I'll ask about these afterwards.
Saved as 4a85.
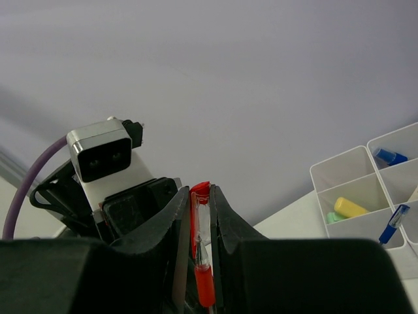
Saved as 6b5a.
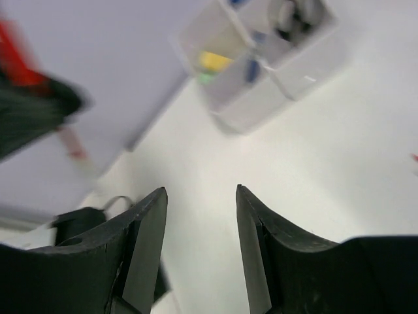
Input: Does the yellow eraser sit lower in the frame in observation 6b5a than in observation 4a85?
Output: No.
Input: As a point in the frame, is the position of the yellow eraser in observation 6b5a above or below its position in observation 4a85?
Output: Above.
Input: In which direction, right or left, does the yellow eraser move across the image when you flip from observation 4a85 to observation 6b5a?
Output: Left.
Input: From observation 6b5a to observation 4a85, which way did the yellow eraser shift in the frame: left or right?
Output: Right.
